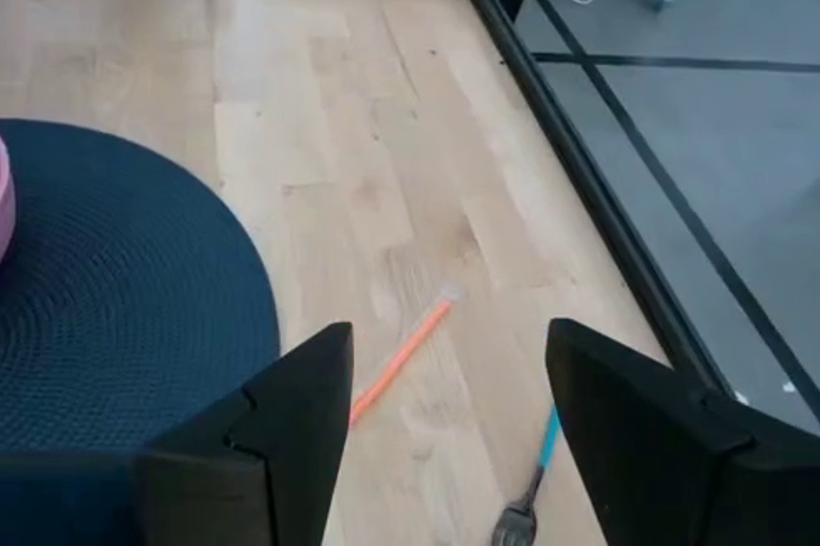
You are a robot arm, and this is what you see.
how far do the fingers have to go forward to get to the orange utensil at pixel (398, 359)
approximately 20.8 centimeters
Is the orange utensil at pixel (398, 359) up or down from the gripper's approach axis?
down
